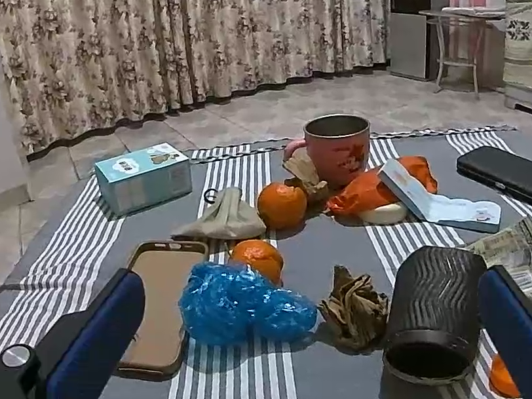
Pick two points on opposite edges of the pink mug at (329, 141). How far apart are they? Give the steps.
Physical size ≈ 8.8 cm
Edges: (304, 127), (366, 163)
Size in the image = √((366 - 304)² + (163 - 127)²) = 72 px
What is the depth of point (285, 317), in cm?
27.1
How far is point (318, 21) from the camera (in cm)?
288.4
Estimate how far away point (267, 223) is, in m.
0.408
